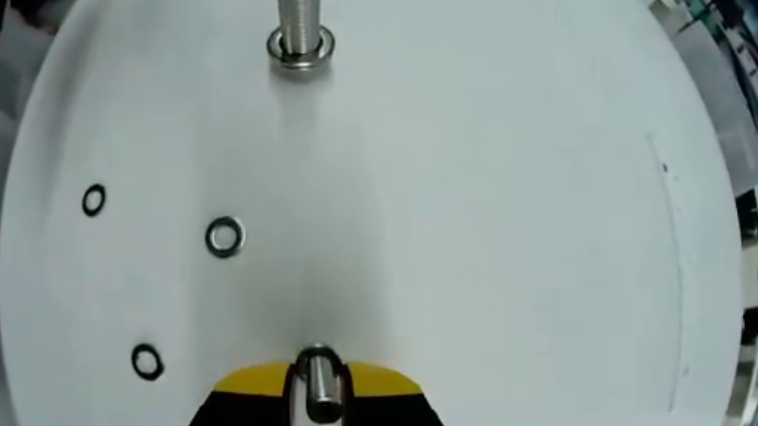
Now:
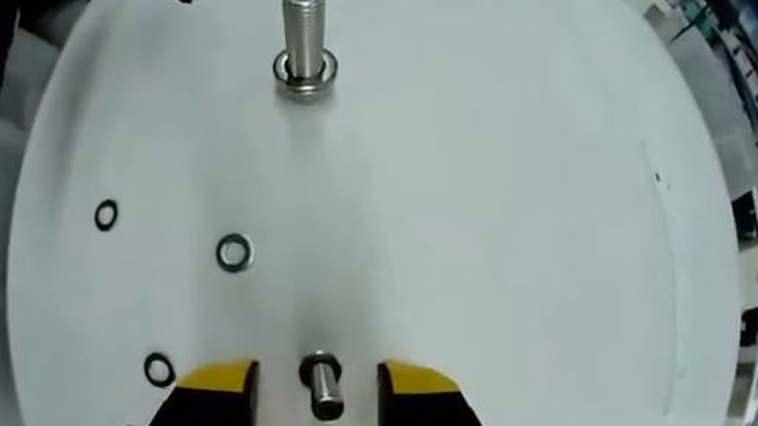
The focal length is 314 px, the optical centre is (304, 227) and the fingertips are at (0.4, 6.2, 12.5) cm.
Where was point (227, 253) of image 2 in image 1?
[217, 238]
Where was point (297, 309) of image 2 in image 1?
[291, 297]
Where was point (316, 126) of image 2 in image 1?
[311, 105]
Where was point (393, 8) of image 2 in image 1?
out of view
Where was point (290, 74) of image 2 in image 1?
[284, 50]
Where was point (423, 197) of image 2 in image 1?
[423, 179]
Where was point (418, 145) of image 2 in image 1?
[418, 126]
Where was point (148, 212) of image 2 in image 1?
[138, 195]
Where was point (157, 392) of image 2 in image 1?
[144, 385]
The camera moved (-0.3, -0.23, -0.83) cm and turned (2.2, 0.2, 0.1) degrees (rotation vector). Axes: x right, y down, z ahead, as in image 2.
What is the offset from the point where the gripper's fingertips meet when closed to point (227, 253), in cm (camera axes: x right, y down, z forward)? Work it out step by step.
Same point in image 1: (217, 238)
Lens distortion: too large to triangulate
Depth by eye ~ 15.2 cm
Right of the camera = (x - centre x) * depth / focal length = (227 - 304) * 15.2 / 314 = -3.7 cm
Down from the camera = (y - centre y) * depth / focal length = (253 - 227) * 15.2 / 314 = 1.3 cm
Offset = (right, down, depth) - fingertips = (-3.7, 1.3, 15.2) - (0.4, 6.2, 12.5) = (-4.1, -4.9, 2.7) cm
Between the fingers? no
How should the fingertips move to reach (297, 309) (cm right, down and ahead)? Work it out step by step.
Same point in image 1: (291, 297)
Lens distortion: small
Without the rotation = (291, 297) rotated by (-2.2, -0.2, -0.1) degrees = (290, 310)
Shift in x = 290 - 297 = -7 px, too small to triangulate
Depth by eye ~ 14.5 cm
Right of the camera = (x - centre x) * depth / focal length = (297 - 304) * 14.5 / 314 = -0.3 cm
Down from the camera = (y - centre y) * depth / focal length = (309 - 227) * 14.5 / 314 = 3.8 cm
Offset = (right, down, depth) - fingertips = (-0.3, 3.8, 14.5) - (0.4, 6.2, 12.5) = (-0.7, -2.4, 2.0) cm
Between the fingers? no
